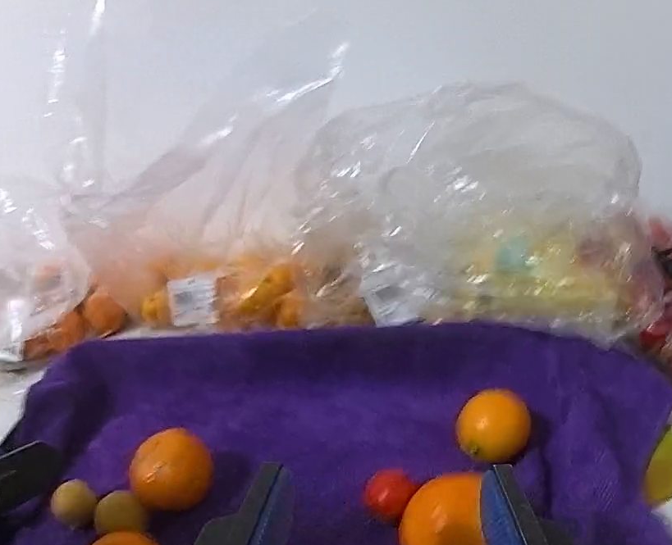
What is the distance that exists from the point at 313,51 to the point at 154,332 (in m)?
0.273

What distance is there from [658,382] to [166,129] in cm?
33.3

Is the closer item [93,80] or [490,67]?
[93,80]

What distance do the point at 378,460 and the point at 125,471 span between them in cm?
14.8

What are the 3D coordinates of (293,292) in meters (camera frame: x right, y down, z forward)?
(-0.031, 0.014, 0.370)

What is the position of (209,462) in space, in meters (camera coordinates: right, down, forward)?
(-0.064, 0.092, 0.232)

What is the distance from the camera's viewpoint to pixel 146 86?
0.995 ft

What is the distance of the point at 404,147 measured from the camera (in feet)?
0.555

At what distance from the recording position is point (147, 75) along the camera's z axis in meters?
0.298

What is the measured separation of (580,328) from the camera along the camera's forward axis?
0.801ft

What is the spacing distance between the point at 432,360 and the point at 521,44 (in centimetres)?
27.2

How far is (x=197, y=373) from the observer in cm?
31.5

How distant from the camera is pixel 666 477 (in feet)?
0.606

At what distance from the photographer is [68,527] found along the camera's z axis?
22.2cm

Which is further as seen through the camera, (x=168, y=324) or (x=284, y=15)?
(x=168, y=324)

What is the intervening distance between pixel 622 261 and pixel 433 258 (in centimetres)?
10.6

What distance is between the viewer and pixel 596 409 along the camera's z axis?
7.76 inches

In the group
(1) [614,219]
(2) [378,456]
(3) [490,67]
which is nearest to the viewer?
(1) [614,219]

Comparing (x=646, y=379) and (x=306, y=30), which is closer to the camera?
(x=646, y=379)

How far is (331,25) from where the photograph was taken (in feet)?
0.872

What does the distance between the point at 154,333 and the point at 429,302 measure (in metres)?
0.248

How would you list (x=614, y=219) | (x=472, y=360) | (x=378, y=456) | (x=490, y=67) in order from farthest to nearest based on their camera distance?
1. (x=490, y=67)
2. (x=472, y=360)
3. (x=378, y=456)
4. (x=614, y=219)

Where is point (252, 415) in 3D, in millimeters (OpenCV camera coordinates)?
(-50, 83, 288)
